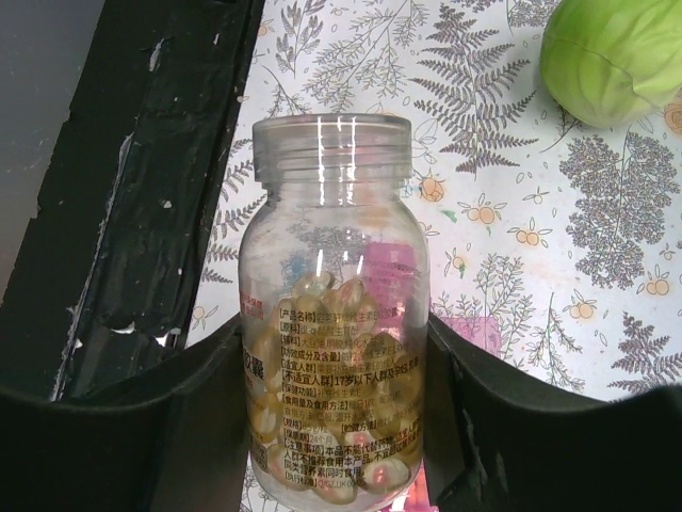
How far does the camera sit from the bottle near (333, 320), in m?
0.095
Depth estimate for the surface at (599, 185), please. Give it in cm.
31.3
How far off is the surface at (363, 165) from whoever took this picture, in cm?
9.3
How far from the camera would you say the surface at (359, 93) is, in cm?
33.0
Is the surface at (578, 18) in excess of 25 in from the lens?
No
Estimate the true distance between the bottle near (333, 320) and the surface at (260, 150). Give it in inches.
1.7
